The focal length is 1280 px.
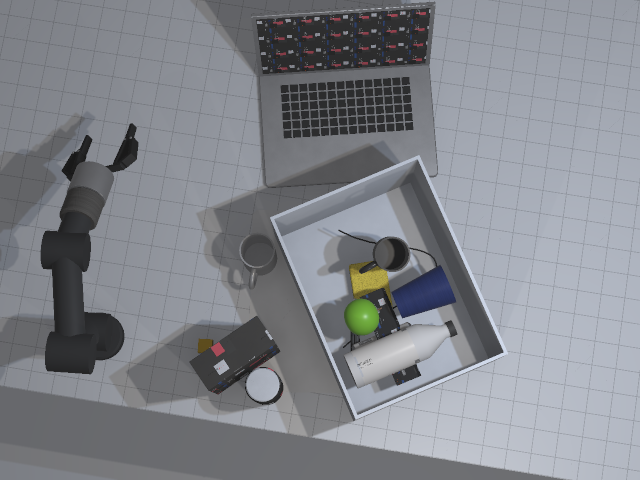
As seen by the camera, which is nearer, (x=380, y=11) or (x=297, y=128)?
(x=380, y=11)

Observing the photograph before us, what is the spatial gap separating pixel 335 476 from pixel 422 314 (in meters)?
0.774

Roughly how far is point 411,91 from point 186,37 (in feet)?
1.565

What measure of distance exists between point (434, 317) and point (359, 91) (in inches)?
19.03

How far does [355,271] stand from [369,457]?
2.625 feet

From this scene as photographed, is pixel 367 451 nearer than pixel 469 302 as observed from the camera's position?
No

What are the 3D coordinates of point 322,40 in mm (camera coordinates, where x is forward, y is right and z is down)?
(2503, 5, -390)

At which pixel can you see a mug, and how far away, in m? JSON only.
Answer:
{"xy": [257, 256], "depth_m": 2.560}

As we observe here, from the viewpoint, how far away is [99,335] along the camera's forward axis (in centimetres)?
237.0

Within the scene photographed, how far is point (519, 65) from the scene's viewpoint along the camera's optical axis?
8.603ft

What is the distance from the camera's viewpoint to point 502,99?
2611mm

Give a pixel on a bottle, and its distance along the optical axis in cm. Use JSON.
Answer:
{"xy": [396, 352], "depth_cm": 236.4}

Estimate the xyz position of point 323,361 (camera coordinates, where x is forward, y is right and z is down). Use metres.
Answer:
(2.530, 0.007, 0.240)

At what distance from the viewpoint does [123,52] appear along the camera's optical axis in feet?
8.639

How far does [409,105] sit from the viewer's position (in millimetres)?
2598

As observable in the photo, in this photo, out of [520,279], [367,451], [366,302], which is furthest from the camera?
[367,451]

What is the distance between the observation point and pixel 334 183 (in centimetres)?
258.1

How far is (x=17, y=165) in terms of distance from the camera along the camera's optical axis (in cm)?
259.8

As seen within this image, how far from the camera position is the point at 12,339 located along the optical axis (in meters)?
2.543
